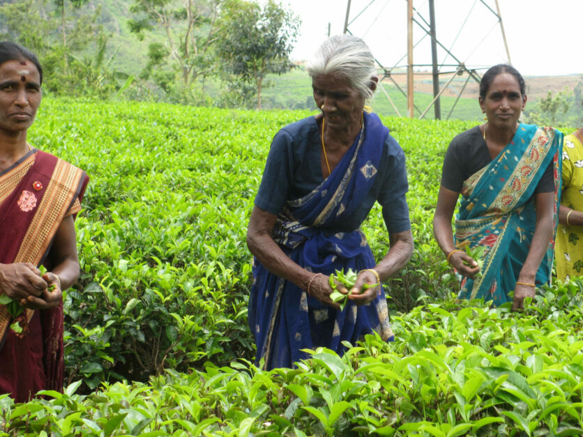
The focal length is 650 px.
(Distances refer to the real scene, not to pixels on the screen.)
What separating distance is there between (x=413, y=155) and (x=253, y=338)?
568cm

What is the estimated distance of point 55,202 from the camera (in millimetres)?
2586

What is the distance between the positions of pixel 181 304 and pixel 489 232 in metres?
1.66

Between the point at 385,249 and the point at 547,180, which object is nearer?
the point at 547,180

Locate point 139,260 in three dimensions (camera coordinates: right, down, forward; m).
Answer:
(-0.86, 0.24, 3.71)

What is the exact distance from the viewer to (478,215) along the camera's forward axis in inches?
139

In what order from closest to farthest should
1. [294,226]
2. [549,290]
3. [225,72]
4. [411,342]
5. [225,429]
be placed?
1. [225,429]
2. [411,342]
3. [294,226]
4. [549,290]
5. [225,72]

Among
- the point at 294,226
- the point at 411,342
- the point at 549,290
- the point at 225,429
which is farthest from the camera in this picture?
the point at 549,290

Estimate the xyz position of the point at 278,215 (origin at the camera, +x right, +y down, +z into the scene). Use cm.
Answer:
(-5, -1, 268)

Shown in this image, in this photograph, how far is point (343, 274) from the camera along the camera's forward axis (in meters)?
2.51

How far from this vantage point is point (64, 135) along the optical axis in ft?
26.1

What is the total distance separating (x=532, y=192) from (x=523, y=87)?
1.82ft

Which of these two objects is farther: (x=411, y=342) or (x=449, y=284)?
(x=449, y=284)

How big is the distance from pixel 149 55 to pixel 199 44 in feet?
10.5

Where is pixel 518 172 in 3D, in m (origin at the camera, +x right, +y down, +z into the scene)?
(1.19, -0.24, 3.36)

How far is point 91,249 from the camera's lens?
11.7 ft

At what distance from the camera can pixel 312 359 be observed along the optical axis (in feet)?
6.40

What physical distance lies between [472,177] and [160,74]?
33248 millimetres

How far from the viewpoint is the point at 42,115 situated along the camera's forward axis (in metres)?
10.3

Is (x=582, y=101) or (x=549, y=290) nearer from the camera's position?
(x=549, y=290)

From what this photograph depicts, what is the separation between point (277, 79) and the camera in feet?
226

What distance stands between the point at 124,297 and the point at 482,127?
6.94ft

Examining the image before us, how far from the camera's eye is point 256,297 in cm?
281
